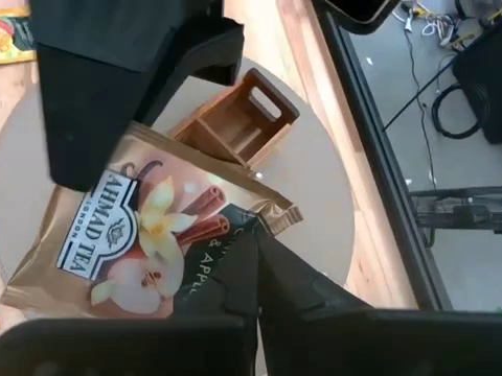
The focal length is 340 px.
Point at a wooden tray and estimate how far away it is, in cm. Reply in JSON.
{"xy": [240, 124], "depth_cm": 38.5}
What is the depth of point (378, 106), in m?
1.76
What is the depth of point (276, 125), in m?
0.37
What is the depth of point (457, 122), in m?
1.89
